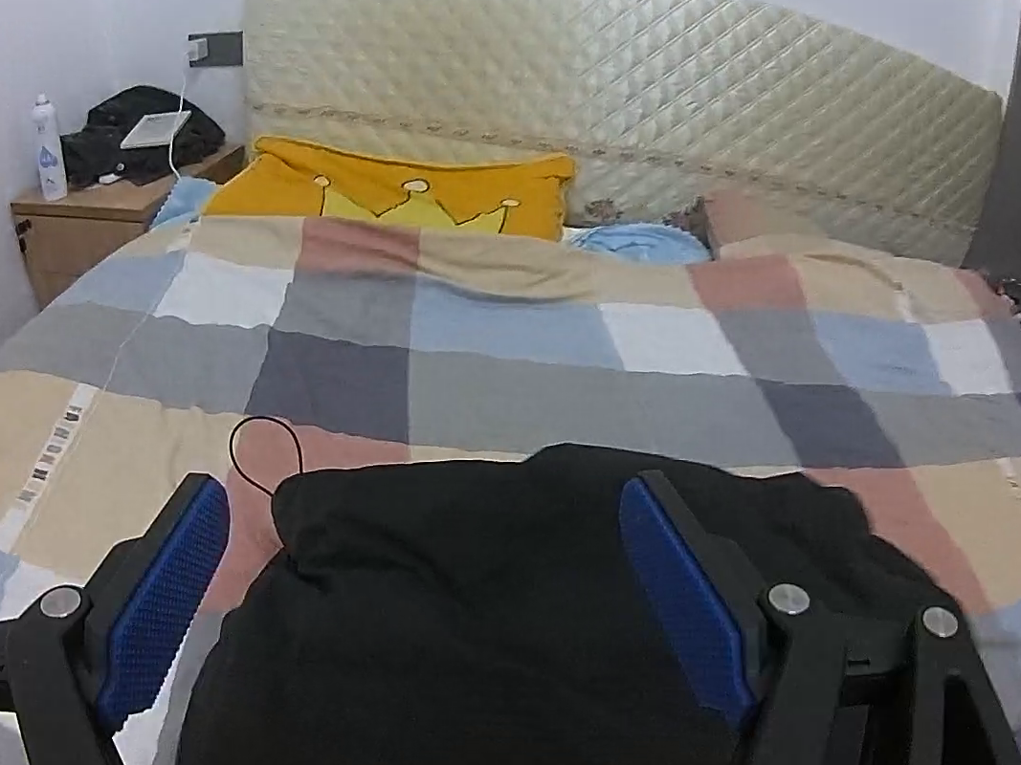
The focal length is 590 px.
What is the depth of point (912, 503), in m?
0.500
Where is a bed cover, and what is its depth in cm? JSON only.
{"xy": [883, 378], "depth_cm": 70.1}
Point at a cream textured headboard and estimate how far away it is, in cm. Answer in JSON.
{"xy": [676, 93], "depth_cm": 102.1}
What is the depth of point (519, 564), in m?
0.295
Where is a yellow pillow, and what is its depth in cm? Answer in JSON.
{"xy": [293, 179], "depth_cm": 102.1}
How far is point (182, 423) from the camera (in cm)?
58.1
